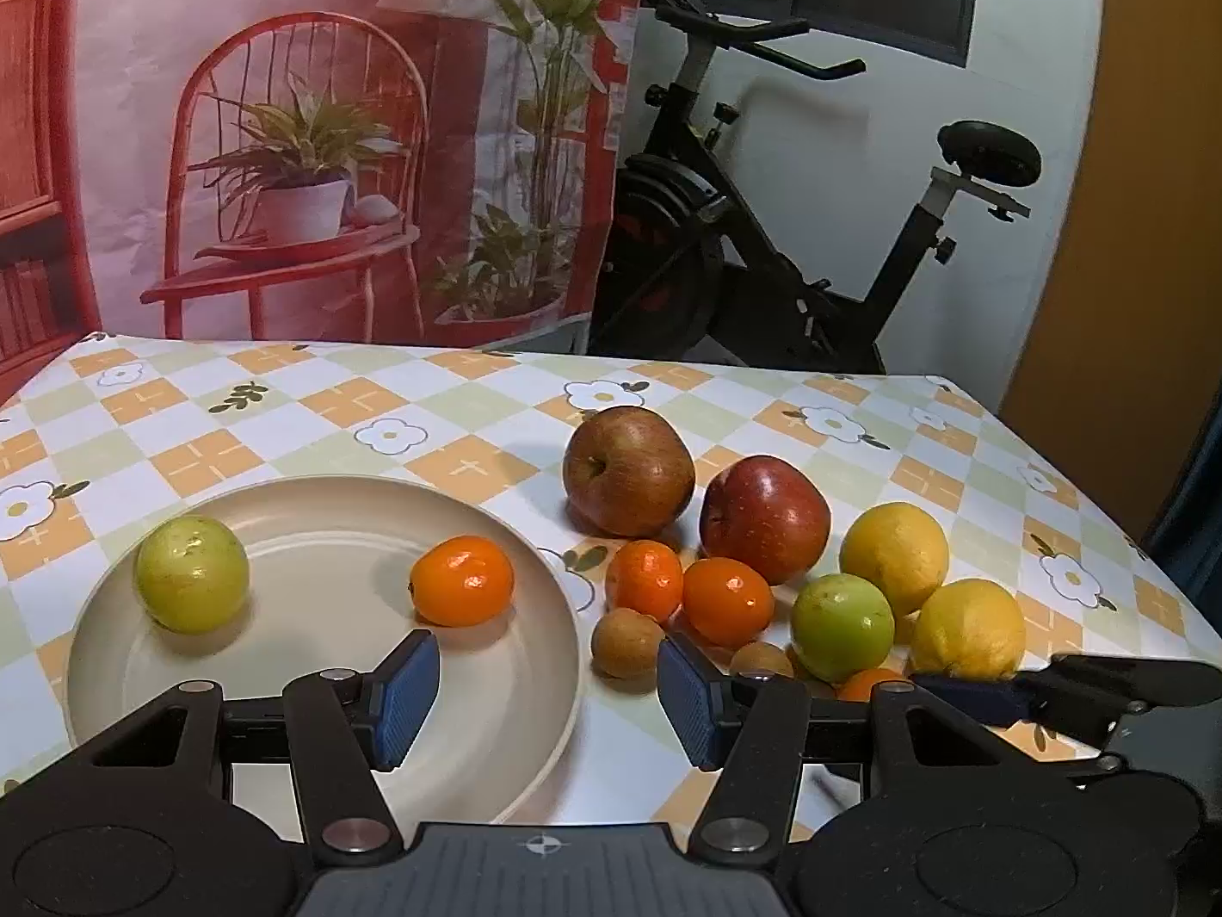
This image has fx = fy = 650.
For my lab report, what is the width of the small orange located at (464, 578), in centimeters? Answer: 4.1 centimeters
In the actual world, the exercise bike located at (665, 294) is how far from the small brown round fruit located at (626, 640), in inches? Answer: 49.9 inches
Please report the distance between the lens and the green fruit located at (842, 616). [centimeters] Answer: 23.4 centimeters
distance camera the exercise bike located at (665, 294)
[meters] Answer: 1.379 meters
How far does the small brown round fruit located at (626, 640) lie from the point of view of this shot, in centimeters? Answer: 23.8 centimeters
